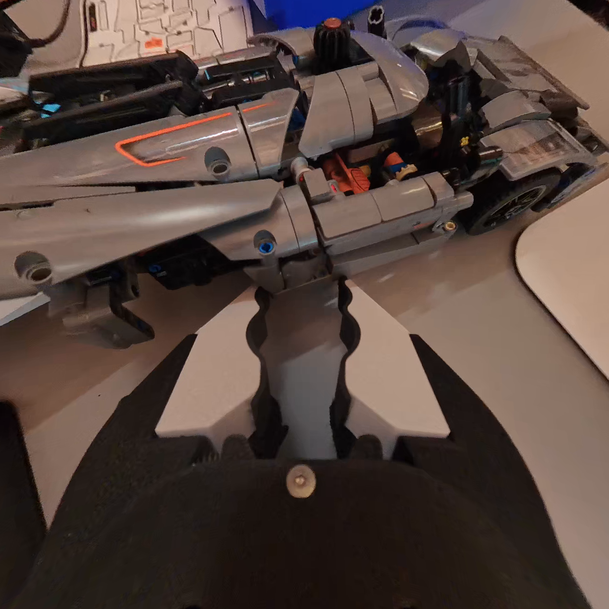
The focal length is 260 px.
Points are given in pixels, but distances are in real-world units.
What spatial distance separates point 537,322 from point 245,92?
0.192 metres

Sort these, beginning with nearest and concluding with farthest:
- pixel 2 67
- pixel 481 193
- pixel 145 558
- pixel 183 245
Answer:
pixel 145 558, pixel 183 245, pixel 481 193, pixel 2 67

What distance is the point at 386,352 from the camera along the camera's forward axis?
8.5 cm

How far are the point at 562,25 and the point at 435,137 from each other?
0.699 feet

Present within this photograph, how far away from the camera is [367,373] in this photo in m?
0.077

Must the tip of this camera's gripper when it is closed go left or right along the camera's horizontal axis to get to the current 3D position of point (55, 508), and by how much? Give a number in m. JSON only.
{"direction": "left", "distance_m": 0.151}

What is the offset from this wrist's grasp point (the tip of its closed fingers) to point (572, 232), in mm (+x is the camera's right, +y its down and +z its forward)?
(164, -29, 5)

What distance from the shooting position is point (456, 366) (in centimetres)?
15.2

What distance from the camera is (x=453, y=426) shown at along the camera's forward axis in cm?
6.3

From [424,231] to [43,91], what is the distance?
159 millimetres

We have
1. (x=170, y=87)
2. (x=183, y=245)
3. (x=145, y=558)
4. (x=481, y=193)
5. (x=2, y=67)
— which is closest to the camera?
(x=145, y=558)

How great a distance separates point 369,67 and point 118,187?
0.100m

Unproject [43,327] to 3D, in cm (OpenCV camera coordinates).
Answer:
(-18.6, 1.6, 18.2)

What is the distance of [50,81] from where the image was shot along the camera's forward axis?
3.29 inches

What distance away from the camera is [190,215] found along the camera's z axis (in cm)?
7.6

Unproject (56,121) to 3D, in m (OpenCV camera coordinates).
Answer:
(-0.076, -0.056, 0.078)

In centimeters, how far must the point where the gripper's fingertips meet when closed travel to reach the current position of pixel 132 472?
11.7

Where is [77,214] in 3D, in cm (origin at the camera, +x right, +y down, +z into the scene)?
(-6.3, -2.5, 7.1)

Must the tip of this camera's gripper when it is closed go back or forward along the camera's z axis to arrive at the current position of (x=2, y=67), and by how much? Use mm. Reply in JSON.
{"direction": "forward", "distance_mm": 76}

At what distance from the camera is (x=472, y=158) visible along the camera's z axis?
0.355 ft

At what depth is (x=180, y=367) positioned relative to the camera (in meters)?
0.078

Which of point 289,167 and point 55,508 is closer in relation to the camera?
point 289,167

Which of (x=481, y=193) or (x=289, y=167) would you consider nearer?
(x=289, y=167)

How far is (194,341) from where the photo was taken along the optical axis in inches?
3.47

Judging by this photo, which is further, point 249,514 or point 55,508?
point 55,508

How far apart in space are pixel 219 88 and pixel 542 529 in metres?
0.144

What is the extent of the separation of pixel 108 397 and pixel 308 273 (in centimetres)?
15.5
